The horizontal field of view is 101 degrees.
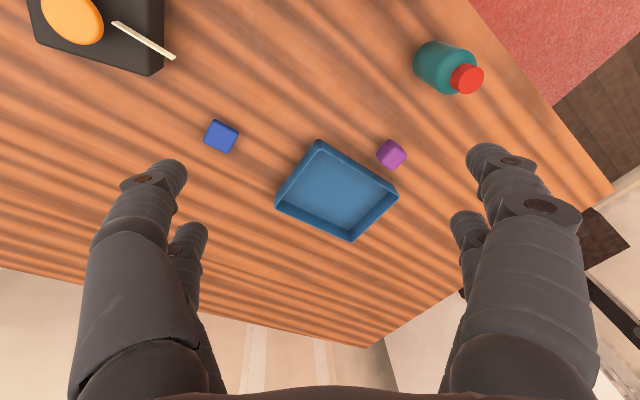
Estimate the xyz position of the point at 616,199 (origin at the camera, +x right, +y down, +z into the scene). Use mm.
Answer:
(2031, -3, 1814)

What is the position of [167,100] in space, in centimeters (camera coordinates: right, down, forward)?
(-25.6, -16.7, 44.5)

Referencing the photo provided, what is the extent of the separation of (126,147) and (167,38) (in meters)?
0.215

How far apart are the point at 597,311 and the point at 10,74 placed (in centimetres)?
270.8

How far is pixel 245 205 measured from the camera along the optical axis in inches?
23.56

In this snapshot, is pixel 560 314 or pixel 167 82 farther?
pixel 167 82

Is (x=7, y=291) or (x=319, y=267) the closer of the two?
(x=319, y=267)

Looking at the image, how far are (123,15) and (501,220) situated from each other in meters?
0.448

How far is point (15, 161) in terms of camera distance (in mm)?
482

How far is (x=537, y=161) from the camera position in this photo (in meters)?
0.607

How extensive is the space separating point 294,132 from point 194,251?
0.408 m

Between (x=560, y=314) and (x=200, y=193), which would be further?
(x=200, y=193)

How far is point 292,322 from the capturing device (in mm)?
944

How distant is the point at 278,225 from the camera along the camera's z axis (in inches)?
25.46

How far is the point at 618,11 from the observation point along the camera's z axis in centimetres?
112.7

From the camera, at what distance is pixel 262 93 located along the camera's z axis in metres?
0.453

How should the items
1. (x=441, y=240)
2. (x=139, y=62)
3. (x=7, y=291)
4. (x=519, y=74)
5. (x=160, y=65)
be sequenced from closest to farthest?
(x=139, y=62)
(x=160, y=65)
(x=519, y=74)
(x=441, y=240)
(x=7, y=291)

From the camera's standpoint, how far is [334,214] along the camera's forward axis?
63.8 centimetres

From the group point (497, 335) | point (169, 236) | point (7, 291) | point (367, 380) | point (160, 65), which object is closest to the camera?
point (497, 335)

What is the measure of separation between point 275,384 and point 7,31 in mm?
1698

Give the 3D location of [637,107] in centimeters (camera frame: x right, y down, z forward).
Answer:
(172.6, -50.3, 144.0)

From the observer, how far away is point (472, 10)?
41.0 centimetres

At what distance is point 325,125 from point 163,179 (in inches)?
16.71
